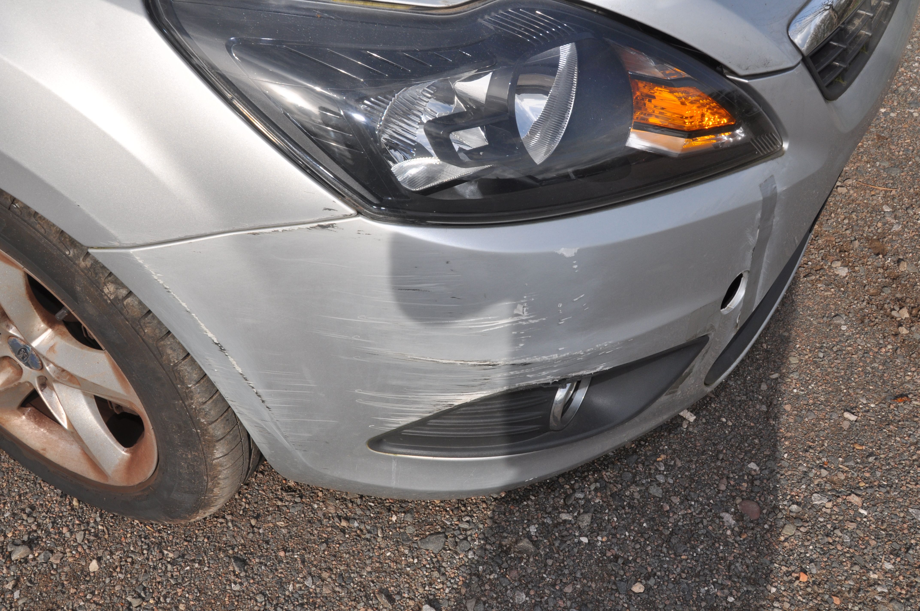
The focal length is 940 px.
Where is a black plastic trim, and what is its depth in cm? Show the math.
Pixel: (533, 413)
Opposite edges: (372, 449), (707, 341)
Size in pixels = √((707 - 372)² + (449 - 341)²) = 352 px
True size ≈ 41.0 cm
Distance from the camera = focal length · true size / size in pixels = 940 · 41.0 / 352 = 109.5 cm
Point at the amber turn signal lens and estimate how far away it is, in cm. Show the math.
Pixel: (676, 108)
Opposite edges: (633, 99), (734, 120)
Size in pixels = √((734 - 633)² + (120 - 99)²) = 103 px
True size ≈ 10.4 cm
Distance from the camera = focal length · true size / size in pixels = 940 · 10.4 / 103 = 94.9 cm
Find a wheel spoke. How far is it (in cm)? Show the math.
Pixel: (85, 424)
Opposite edges: (43, 377), (120, 468)
Size in pixels = √((120 - 43)² + (468 - 377)²) = 119 px
True size ≈ 15.3 cm
Distance from the camera = focal length · true size / size in pixels = 940 · 15.3 / 119 = 120.9 cm
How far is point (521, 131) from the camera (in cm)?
91.1
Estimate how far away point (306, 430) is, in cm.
106.2
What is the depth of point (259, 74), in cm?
87.0
